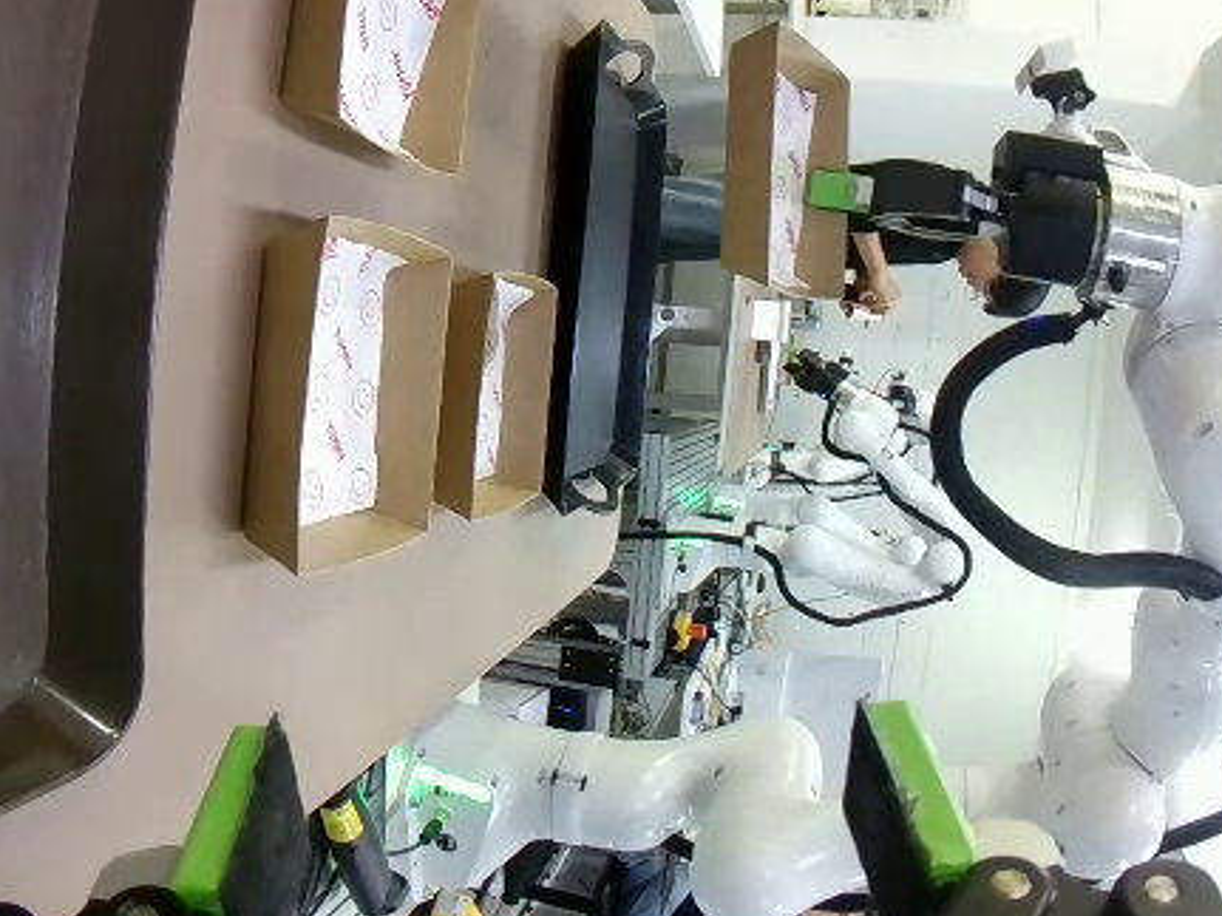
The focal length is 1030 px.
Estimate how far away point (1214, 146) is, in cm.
351.8
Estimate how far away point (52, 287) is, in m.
0.279
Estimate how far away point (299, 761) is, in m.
0.449
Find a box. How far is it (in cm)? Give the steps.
Position in the image: (418, 296)
Edges: (331, 565), (360, 223)
Size in the image = sqrt((360 - 331)^2 + (565 - 223)^2) = 343 px
True size: about 15.6 cm
Distance from the camera = focal length * true size / size in the image = 1030 * 15.6 / 343 = 46.8 cm
